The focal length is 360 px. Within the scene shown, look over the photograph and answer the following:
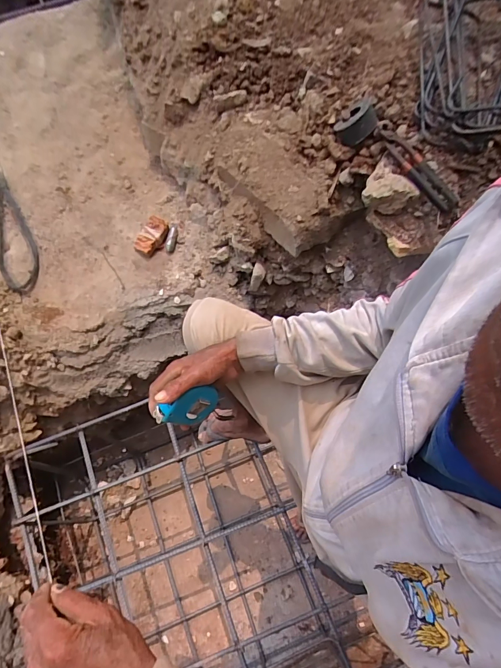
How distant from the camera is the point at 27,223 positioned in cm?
113.7

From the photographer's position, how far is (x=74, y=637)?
0.268 meters

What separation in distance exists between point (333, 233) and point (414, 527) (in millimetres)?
867

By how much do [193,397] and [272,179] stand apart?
638 millimetres

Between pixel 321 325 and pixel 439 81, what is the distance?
688 mm

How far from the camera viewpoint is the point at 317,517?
0.471 metres

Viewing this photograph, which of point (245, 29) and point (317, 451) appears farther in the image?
point (245, 29)

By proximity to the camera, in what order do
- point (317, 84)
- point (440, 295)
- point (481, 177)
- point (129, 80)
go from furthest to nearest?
point (129, 80) → point (317, 84) → point (481, 177) → point (440, 295)

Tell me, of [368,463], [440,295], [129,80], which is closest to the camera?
[440,295]

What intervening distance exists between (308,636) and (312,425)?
1048 mm

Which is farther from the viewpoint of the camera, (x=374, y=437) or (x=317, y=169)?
(x=317, y=169)

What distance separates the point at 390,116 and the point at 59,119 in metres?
1.036

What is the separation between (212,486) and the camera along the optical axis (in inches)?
54.63

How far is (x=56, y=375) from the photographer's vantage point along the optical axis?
1018mm

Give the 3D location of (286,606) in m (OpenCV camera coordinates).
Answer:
(0.132, 0.991, 1.148)

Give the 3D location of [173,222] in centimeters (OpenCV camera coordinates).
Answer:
(-22.6, -30.4, 115.1)

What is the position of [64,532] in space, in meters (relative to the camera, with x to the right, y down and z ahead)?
(-0.708, 0.766, 1.265)

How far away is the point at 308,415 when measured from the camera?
57.5 centimetres

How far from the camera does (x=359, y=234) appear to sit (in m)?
1.009

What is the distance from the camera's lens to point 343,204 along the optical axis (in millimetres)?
941

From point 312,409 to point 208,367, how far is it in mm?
193

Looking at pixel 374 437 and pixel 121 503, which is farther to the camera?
pixel 121 503

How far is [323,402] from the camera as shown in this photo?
57.1 cm
